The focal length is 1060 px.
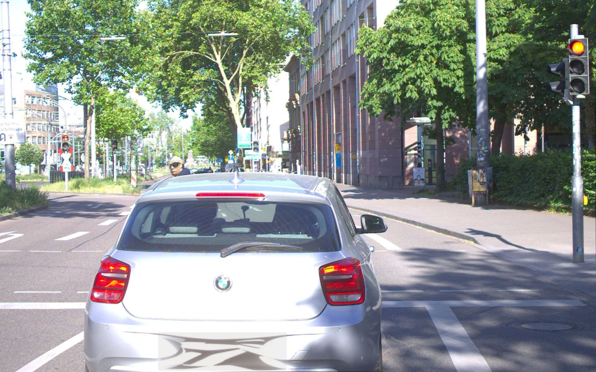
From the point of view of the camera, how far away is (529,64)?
36.0m

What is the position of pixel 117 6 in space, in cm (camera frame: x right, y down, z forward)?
(-1002, -982, 5963)

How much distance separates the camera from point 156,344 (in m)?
6.16

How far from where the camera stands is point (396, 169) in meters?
58.8

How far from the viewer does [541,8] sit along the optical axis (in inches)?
1216

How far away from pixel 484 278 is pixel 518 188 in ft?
65.4

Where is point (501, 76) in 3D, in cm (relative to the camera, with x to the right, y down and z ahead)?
(707, -364, 3666)

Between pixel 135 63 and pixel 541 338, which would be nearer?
pixel 541 338

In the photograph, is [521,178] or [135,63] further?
[135,63]

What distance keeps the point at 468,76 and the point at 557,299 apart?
25242 mm

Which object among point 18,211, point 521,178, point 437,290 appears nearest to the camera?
point 437,290

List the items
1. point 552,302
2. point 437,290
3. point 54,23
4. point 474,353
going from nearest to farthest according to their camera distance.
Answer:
point 474,353 < point 552,302 < point 437,290 < point 54,23

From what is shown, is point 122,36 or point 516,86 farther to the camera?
point 122,36

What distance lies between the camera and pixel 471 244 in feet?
66.4

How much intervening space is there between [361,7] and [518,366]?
2473 inches

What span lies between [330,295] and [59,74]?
57.7 metres

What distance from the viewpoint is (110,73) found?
6335 cm

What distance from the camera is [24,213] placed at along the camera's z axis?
3026 centimetres

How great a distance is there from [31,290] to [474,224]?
14.4 metres

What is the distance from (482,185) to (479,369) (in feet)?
89.2

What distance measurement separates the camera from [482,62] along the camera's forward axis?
36.4 m

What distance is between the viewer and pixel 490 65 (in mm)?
34229

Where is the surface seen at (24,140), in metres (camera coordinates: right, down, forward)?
(-9.97, -1.52, 39.06)
